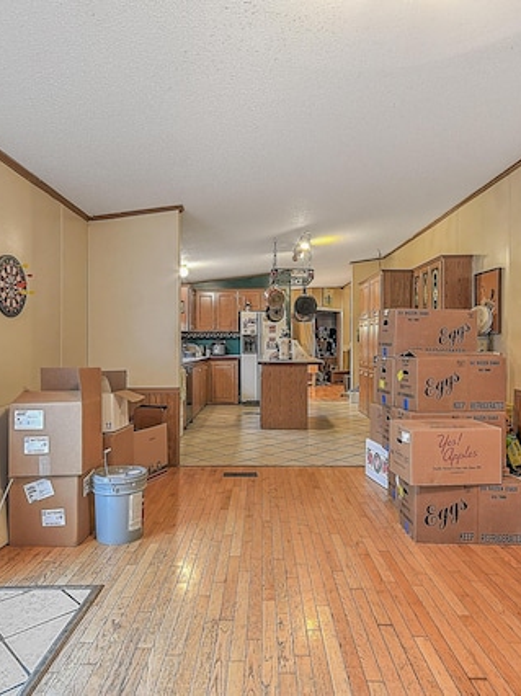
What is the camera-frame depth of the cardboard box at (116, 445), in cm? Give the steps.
Edges: (127, 424), (127, 465)
Physical span parallel to the image plane ≈ 29.9 cm
Span in the image = 465 - 424 = 41 px
Focal length ≈ 480 px
Distance from the camera = focal length * physical span / span in the image = 480 * 29.9 / 41 = 350.0 cm
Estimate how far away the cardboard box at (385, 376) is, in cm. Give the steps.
Edges: (384, 356), (382, 392)
Physical span parallel to the image plane ≈ 30.4 cm
Span in the image = sqrt((384 - 382)^2 + (392 - 356)^2) = 36 px
Distance from the camera = focal length * physical span / span in the image = 480 * 30.4 / 36 = 405.3 cm
